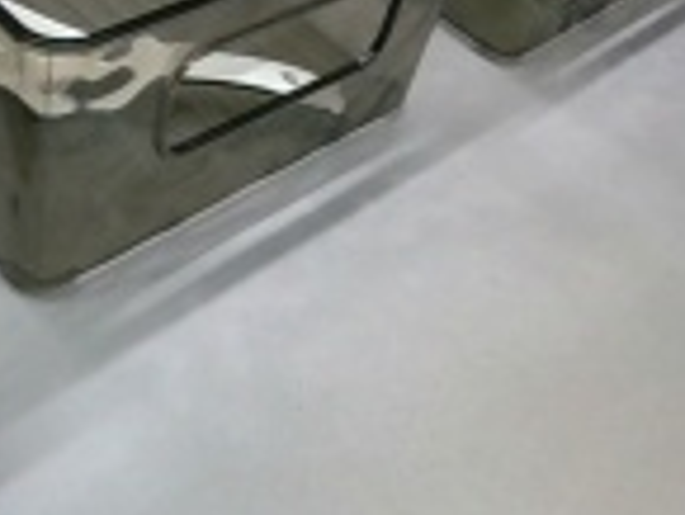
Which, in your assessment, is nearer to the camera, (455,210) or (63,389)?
(63,389)

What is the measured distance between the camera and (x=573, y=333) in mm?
289

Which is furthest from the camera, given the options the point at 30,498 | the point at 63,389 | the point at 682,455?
the point at 682,455

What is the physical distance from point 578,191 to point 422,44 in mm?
68

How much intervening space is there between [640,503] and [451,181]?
112 millimetres

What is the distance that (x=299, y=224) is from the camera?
0.949ft

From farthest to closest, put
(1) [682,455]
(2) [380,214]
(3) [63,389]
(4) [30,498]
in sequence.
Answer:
(2) [380,214] → (1) [682,455] → (3) [63,389] → (4) [30,498]

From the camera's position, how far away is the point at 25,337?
0.240m

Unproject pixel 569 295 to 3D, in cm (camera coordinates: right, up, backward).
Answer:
(6.4, -1.1, -29.9)

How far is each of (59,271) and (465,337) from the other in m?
0.108

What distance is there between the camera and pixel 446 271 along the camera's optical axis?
292 millimetres

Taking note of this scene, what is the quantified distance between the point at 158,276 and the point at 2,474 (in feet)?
0.227

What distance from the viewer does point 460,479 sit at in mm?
245

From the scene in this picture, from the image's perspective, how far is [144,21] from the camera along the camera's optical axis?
0.680 feet

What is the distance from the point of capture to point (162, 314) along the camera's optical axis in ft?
0.836

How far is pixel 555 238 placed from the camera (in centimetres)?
31.3

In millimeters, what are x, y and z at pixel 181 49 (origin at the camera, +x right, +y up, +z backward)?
(-35, 44, -220)

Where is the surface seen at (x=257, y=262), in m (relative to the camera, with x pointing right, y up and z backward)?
(-0.023, -0.002, -0.276)

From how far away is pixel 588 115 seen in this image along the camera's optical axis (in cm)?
36.3

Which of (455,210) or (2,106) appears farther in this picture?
(455,210)

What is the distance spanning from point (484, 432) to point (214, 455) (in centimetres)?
6.9

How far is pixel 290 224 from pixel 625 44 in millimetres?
179

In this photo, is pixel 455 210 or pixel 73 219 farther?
pixel 455 210
